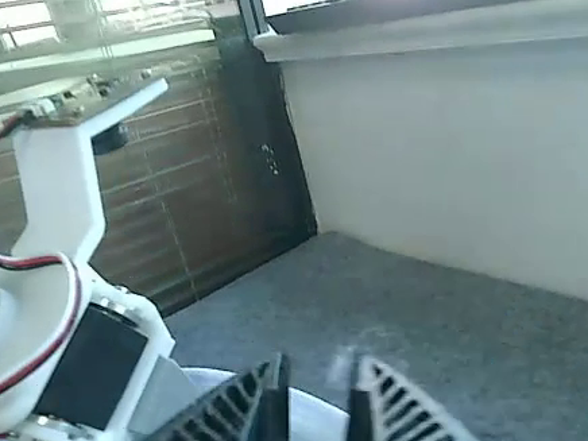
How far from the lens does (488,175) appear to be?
1.903 ft

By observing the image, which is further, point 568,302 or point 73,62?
point 73,62

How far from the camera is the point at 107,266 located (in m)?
0.72

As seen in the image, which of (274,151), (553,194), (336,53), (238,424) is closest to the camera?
(238,424)

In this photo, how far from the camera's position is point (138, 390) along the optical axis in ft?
0.81

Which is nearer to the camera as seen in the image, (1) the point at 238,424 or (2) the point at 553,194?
(1) the point at 238,424

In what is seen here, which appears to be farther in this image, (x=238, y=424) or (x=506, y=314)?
(x=506, y=314)

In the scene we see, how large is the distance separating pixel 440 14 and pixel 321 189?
35.4 cm

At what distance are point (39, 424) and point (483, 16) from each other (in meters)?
0.41

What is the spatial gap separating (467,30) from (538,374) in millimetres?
280

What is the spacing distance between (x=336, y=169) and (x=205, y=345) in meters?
0.28

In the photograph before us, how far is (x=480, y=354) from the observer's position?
51.0cm

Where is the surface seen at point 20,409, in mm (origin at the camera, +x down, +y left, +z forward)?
(67, 97, 221)

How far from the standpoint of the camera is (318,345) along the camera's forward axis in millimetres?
588

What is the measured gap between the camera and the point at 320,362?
56.3 cm

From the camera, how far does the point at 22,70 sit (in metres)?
0.65

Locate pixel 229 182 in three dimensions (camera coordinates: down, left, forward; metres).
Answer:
(-0.048, 0.081, 0.781)

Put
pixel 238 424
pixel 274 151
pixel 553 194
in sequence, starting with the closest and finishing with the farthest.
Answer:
1. pixel 238 424
2. pixel 553 194
3. pixel 274 151

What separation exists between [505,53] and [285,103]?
351 mm

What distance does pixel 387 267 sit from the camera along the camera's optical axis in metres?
0.71

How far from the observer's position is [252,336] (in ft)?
2.10

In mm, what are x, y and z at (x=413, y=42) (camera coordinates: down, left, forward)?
(-156, -105, 539)

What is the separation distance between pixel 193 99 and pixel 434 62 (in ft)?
0.99
